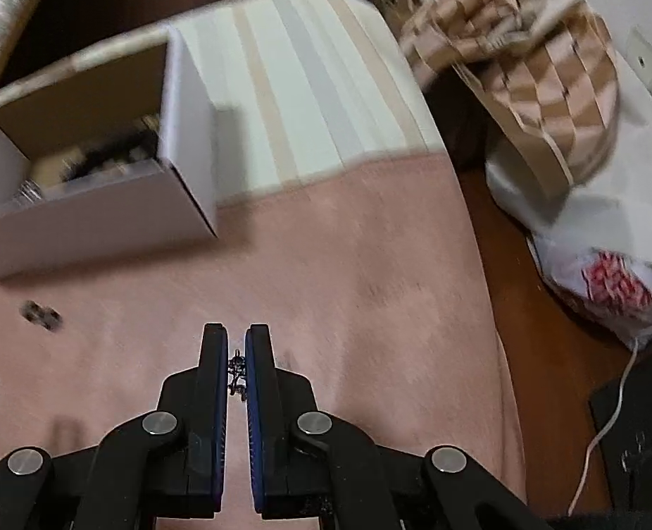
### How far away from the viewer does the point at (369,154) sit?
0.262 meters from the camera.

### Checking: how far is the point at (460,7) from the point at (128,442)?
It comes to 0.680 meters.

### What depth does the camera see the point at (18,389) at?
I'd say 0.212 meters.

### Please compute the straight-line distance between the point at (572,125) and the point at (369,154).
About 0.424 meters apart.

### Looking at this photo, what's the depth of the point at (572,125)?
Around 0.512 meters.

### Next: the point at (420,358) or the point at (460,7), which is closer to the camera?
The closer one is the point at (420,358).

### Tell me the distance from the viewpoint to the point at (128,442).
0.065 meters from the camera.

